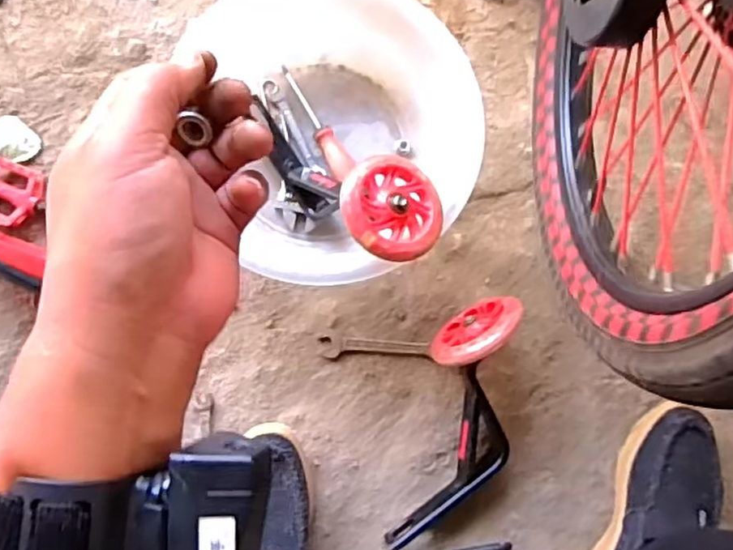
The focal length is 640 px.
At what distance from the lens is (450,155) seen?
0.711 meters

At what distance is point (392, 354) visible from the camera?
75.5 centimetres

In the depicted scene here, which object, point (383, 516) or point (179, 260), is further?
point (383, 516)

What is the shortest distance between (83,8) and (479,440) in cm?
71.7

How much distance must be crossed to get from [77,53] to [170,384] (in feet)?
2.233

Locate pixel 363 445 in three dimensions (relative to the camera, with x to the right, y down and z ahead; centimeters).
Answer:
(-0.6, 19.6, 74.2)

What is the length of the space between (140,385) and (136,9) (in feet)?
2.292

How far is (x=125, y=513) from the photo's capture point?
0.737 feet

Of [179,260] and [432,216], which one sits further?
[432,216]

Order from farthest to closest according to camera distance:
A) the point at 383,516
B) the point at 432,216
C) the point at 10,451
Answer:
the point at 383,516, the point at 432,216, the point at 10,451

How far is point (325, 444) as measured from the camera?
737mm

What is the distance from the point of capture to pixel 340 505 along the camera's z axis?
2.388 ft

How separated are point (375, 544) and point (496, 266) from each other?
0.347 meters

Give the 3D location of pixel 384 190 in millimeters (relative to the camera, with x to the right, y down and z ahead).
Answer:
(16, -85, 635)

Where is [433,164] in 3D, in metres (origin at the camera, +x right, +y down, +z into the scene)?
(0.074, -0.129, 0.732)

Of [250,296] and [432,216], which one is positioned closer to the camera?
[432,216]

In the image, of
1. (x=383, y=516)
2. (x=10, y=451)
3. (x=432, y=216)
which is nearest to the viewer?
(x=10, y=451)

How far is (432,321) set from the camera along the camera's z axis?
764 mm

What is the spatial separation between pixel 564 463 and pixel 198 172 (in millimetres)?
611

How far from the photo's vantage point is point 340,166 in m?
0.752

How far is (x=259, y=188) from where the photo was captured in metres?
0.268

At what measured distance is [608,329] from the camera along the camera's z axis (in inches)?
16.04

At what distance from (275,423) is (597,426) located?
0.366 m
